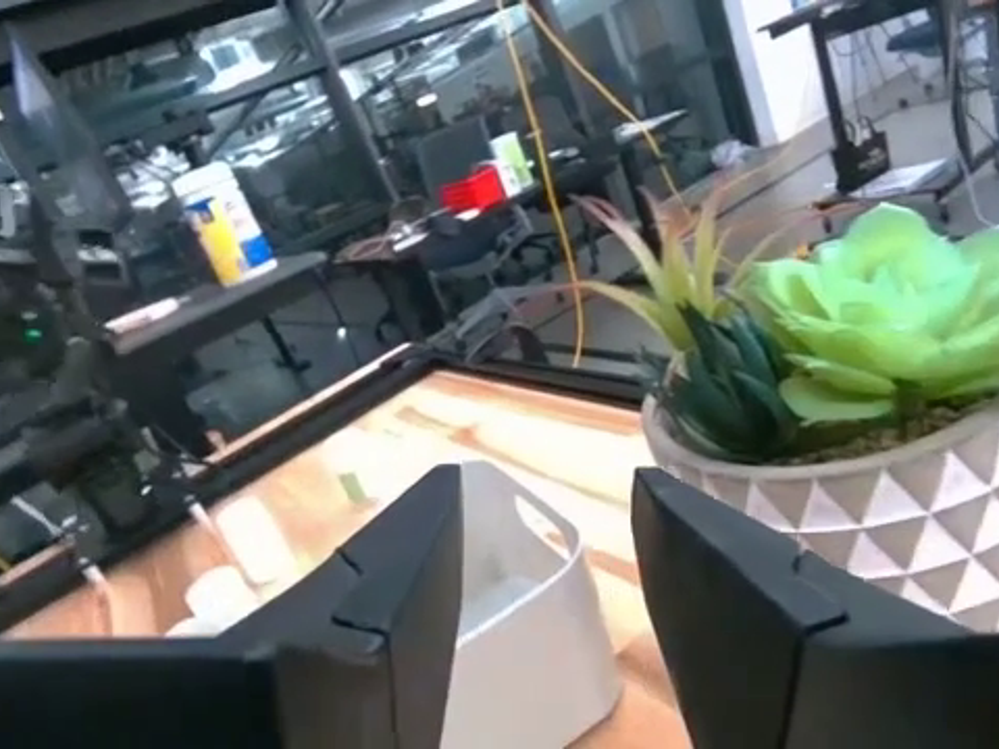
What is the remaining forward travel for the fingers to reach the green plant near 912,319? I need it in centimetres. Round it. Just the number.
8
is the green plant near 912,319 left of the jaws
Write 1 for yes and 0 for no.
0
